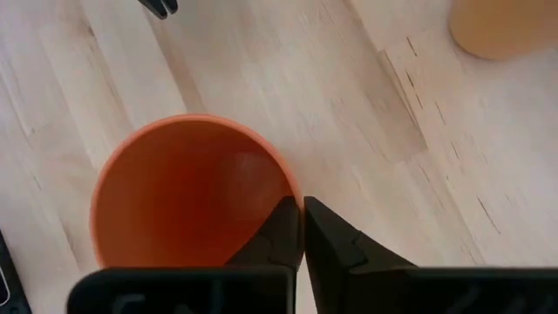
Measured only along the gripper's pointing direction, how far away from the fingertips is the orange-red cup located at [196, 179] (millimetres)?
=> 49 mm
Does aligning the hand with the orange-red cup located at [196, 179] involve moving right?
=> no
